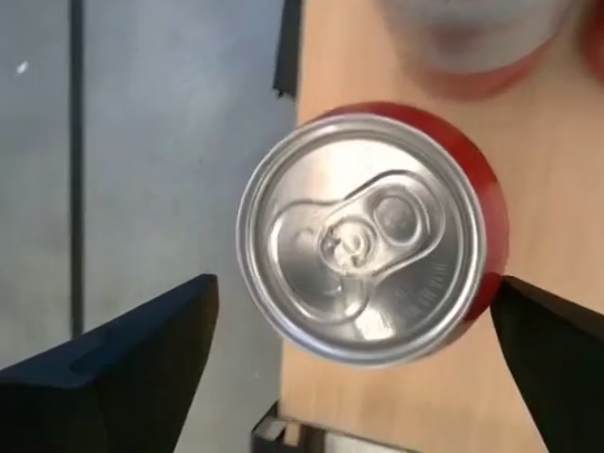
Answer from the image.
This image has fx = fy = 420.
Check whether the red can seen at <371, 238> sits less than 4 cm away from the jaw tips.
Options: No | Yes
Yes
